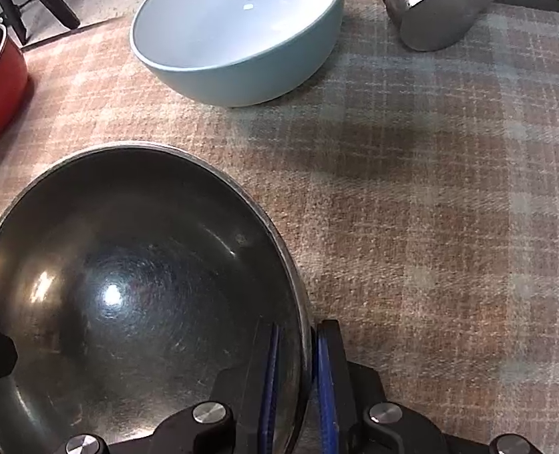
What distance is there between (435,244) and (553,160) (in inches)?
3.11

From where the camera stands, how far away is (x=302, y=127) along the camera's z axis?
0.689 ft

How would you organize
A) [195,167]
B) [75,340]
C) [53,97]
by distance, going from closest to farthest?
1. [195,167]
2. [75,340]
3. [53,97]

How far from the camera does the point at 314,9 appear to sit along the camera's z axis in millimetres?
187

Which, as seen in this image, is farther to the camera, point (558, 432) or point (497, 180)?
point (497, 180)

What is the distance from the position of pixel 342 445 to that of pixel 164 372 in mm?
101

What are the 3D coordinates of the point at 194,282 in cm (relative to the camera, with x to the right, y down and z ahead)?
(-3.2, 2.1, 15.4)

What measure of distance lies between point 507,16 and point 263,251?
0.212 m

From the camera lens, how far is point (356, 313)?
0.580 ft

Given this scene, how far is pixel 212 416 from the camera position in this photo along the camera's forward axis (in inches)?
3.11

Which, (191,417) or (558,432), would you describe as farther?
(558,432)

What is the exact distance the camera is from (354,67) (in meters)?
0.215

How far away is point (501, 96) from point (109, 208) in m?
0.200

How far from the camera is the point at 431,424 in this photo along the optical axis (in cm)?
7.3

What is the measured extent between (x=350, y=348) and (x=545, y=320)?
0.091 meters

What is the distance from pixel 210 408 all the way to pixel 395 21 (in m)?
0.199

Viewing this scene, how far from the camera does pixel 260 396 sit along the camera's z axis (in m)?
0.088

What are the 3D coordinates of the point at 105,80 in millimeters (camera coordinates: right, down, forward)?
(-126, -105, 266)

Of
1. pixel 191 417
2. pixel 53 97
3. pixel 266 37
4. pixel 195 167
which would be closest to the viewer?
pixel 191 417

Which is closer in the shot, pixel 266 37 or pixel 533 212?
pixel 533 212

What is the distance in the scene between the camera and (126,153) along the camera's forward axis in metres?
0.142

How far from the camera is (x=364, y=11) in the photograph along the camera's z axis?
0.226 meters

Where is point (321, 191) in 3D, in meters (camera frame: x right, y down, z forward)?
(0.020, -0.017, 0.197)
